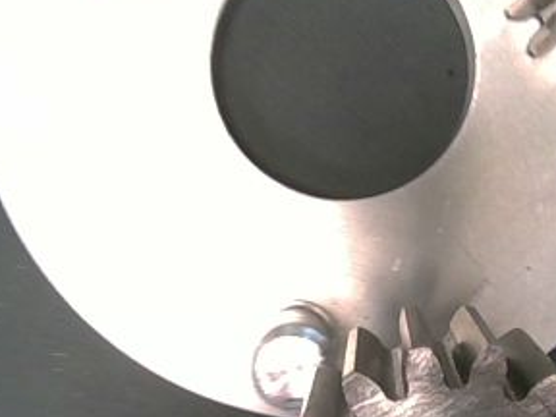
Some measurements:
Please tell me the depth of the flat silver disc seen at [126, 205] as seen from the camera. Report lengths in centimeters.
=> About 14.7 centimeters.
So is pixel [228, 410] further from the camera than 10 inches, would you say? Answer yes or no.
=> No.
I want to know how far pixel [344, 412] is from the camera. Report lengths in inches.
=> About 3.4 inches.
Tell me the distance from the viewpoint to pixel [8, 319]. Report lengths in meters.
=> About 0.151 meters.
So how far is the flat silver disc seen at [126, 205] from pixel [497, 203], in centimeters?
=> About 7.1 centimeters.
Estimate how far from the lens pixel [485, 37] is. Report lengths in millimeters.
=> About 144 millimeters.
